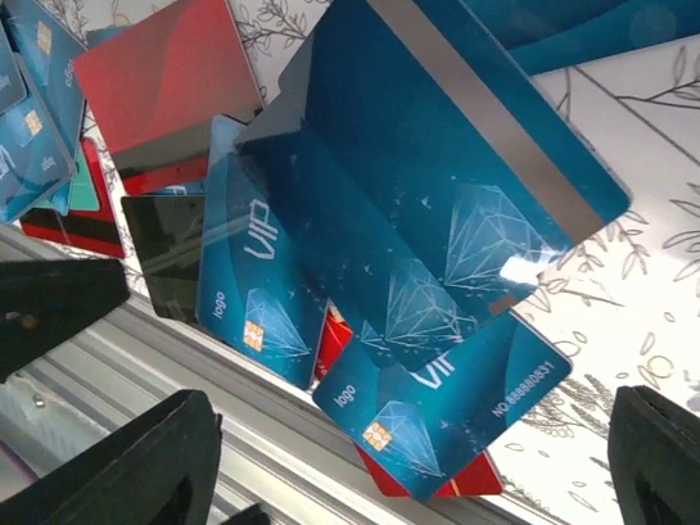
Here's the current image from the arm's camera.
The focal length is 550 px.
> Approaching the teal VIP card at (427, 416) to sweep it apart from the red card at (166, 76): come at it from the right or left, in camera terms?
left
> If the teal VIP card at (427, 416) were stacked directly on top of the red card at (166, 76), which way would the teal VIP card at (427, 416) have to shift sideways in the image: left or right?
left
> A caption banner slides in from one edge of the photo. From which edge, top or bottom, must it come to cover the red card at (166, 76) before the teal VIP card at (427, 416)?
top
